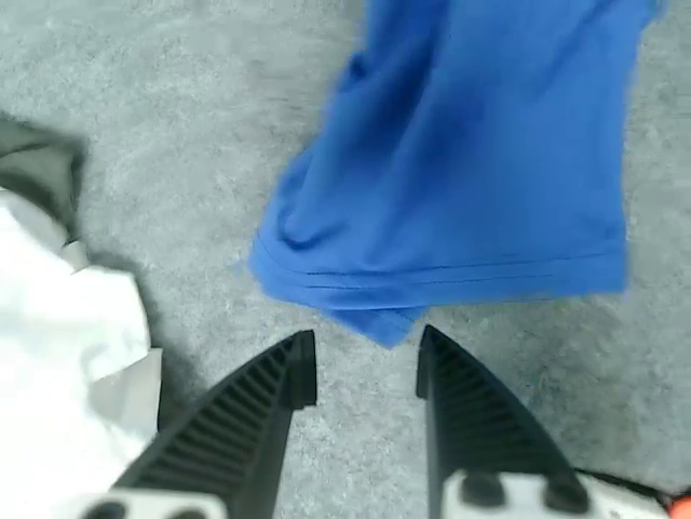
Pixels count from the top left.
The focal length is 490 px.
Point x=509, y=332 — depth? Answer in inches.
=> 9.2
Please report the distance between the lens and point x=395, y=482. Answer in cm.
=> 24.9
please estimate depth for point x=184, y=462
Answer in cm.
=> 8.5
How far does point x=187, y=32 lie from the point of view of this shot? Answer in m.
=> 0.253
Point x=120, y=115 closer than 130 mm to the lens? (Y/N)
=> N
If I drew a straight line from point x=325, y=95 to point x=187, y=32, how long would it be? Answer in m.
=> 0.081
